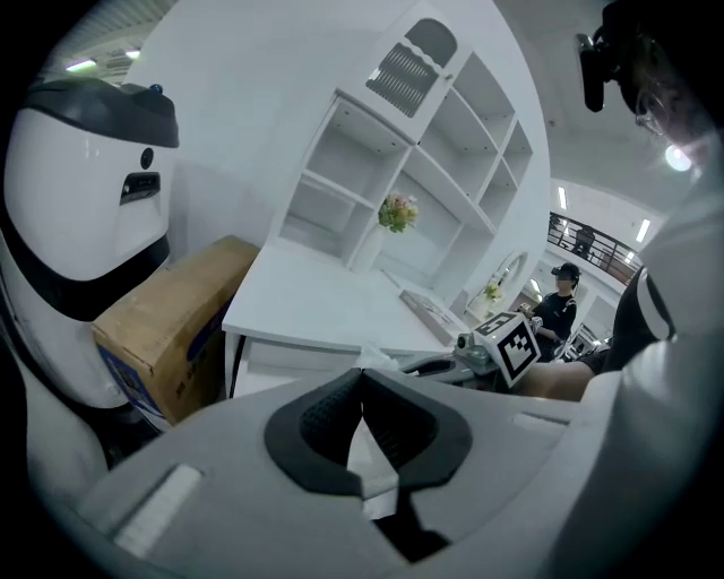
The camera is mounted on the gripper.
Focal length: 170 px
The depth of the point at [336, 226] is 80 centimeters.
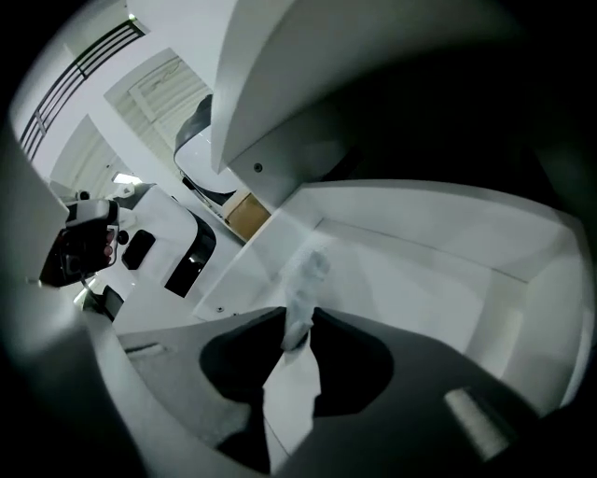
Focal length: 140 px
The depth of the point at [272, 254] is 25 centimeters.
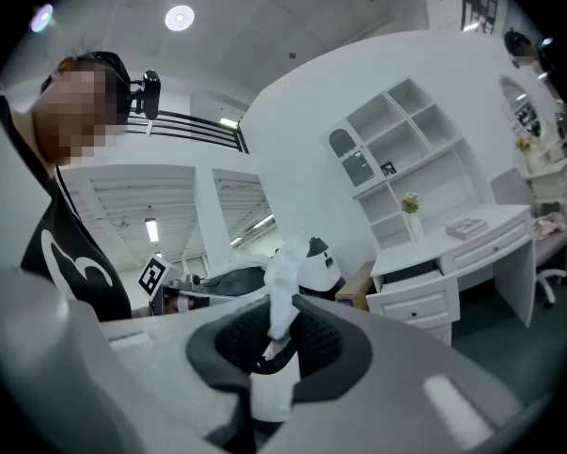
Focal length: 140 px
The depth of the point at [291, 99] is 163 centimeters.
